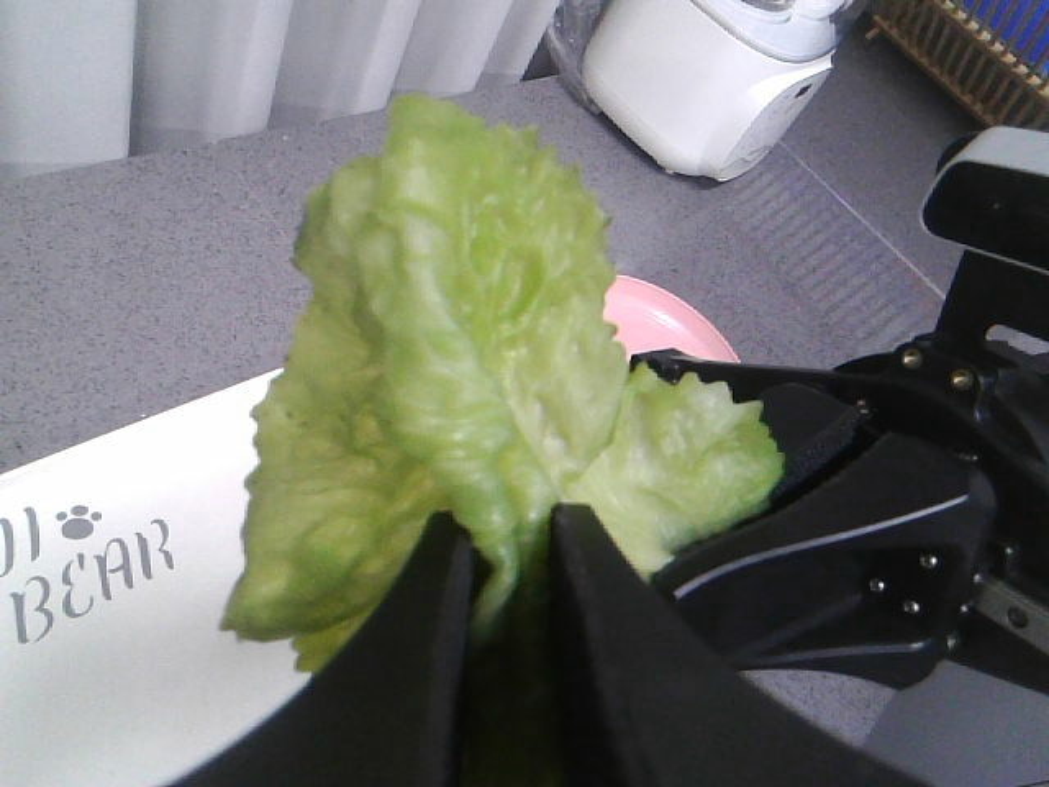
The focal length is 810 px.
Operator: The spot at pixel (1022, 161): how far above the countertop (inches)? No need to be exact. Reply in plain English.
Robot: The spot at pixel (1022, 161) is 16 inches above the countertop.
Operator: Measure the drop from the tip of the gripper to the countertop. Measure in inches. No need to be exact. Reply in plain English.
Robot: To bring its tips level with the countertop, the hand must descend 14 inches.
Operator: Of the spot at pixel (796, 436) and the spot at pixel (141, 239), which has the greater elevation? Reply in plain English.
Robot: The one that's higher is the spot at pixel (796, 436).
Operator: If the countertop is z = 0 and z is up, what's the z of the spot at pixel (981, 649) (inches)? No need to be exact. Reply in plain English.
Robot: Measured up from the countertop, the spot at pixel (981, 649) is at 13 inches.
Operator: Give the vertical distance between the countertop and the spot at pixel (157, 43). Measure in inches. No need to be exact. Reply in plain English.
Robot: Measured up from the countertop, the spot at pixel (157, 43) is at 3 inches.
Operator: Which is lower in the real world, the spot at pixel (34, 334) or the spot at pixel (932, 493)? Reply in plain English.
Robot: The one that's lower is the spot at pixel (34, 334).
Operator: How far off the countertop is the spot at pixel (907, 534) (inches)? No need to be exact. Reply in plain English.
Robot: The spot at pixel (907, 534) is 14 inches above the countertop.
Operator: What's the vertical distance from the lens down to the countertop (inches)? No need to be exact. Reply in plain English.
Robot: The lens's height over the countertop is 18 inches.
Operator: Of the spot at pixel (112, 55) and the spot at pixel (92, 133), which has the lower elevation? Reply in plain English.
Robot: Of the spot at pixel (112, 55) and the spot at pixel (92, 133), the spot at pixel (92, 133) is lower.
